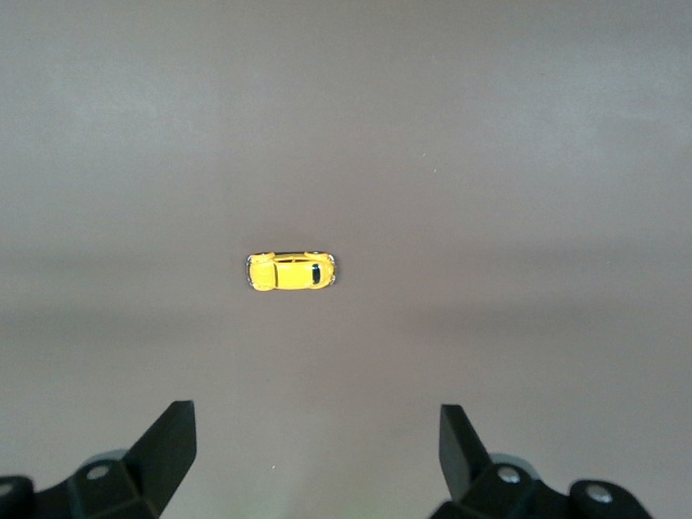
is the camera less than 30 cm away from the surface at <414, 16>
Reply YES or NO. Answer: NO
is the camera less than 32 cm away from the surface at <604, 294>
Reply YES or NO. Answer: NO
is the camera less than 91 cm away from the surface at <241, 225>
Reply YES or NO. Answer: YES
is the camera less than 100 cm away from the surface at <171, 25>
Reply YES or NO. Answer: YES
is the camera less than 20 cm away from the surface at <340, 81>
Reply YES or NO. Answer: NO
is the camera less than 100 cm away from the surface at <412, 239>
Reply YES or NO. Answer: YES
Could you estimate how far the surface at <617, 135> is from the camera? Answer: About 50.3 cm
